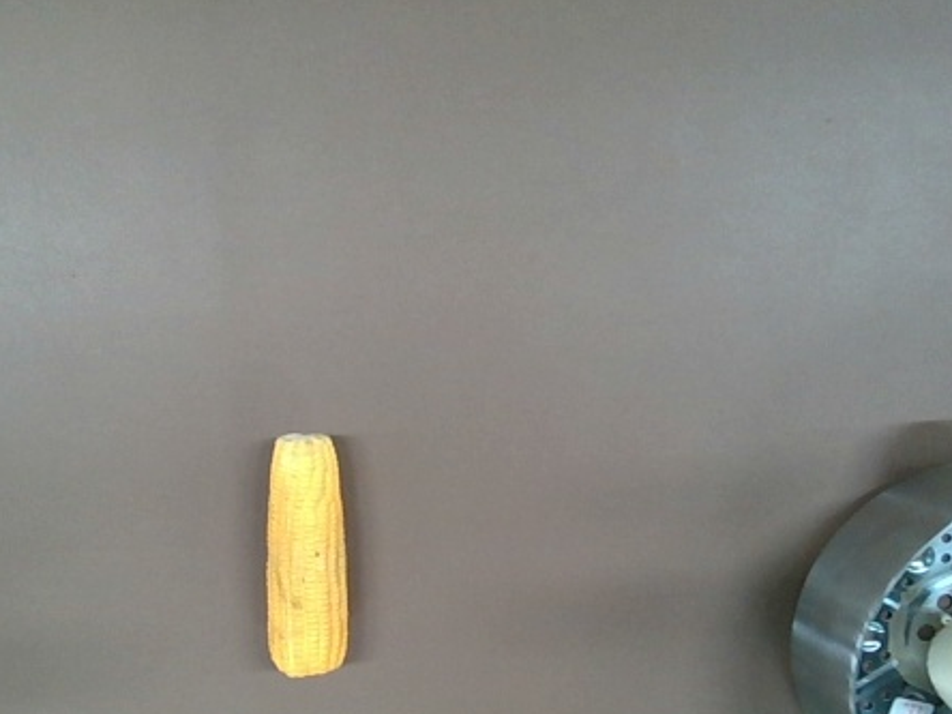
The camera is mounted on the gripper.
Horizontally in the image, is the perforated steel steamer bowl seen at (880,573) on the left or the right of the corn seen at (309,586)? Right
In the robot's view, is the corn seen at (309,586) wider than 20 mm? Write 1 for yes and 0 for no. 1
